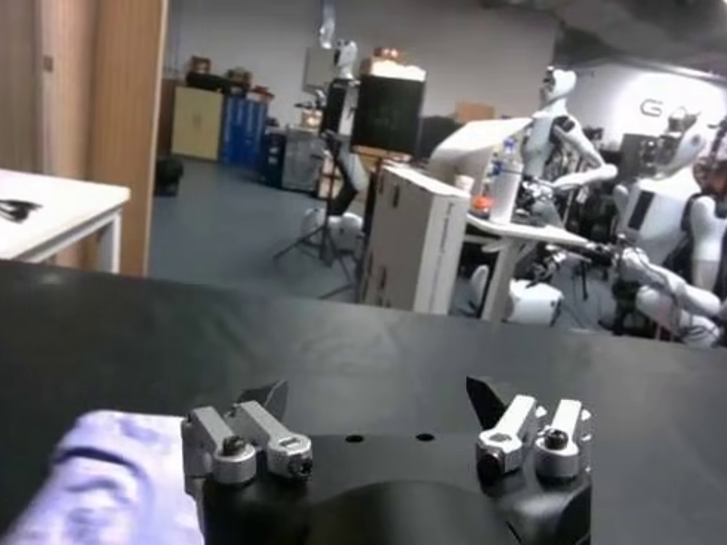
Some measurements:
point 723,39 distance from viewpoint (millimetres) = 5919
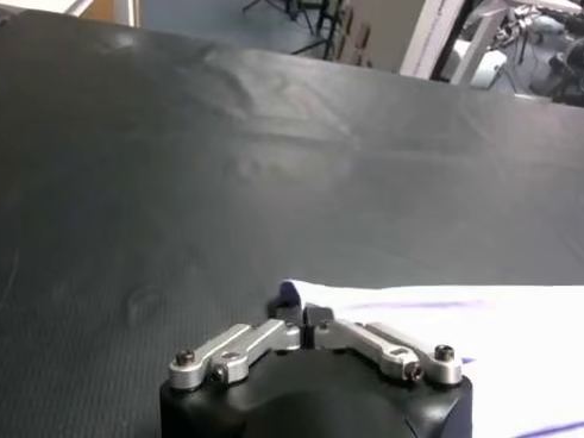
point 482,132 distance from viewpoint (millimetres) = 453
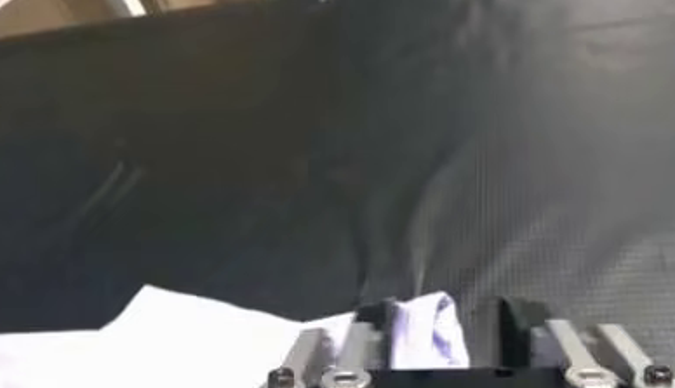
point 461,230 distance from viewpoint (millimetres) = 265
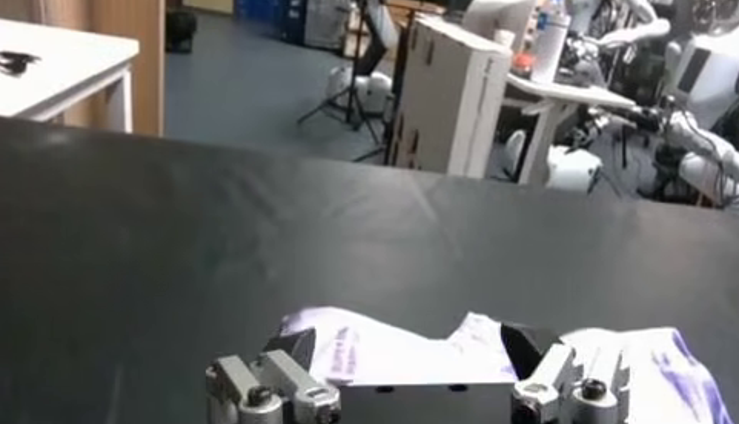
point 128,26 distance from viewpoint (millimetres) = 1975
